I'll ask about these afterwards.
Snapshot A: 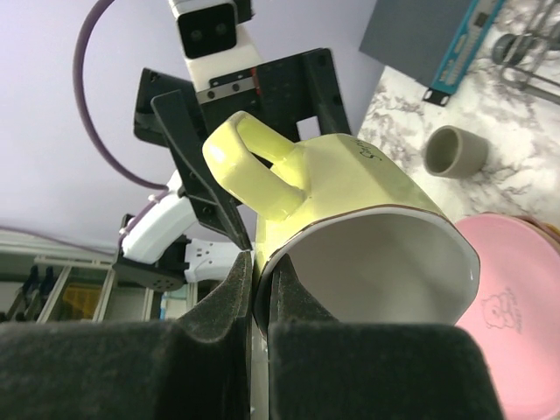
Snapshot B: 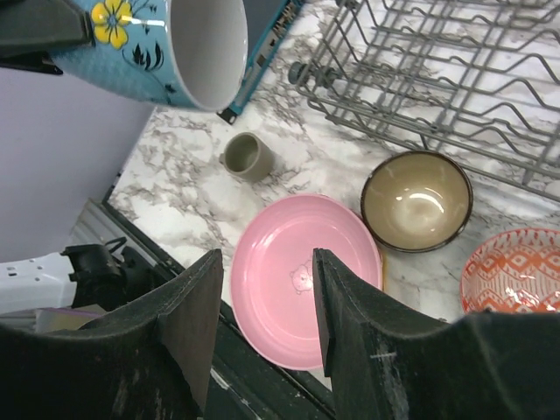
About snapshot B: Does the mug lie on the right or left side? Left
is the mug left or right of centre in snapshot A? Right
